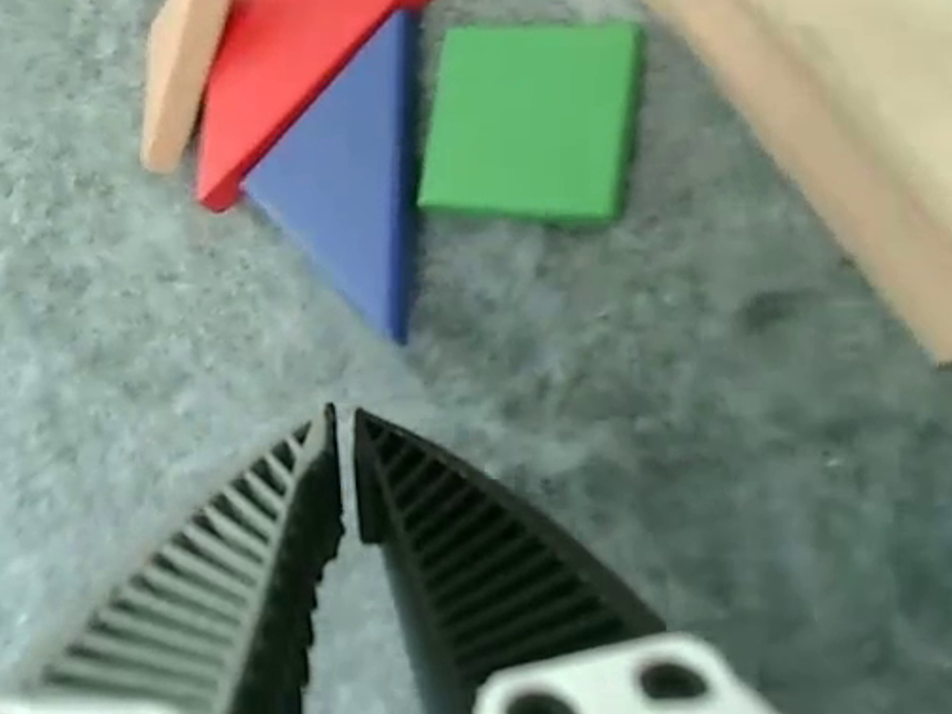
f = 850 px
Would the dark blue triangle have to move leftward in the image to sit directly above or below the green square? Answer: no
On the horizontal interval spanning the centers of the dark blue triangle and the green square, which end, left or right, is the green square at? Answer: right
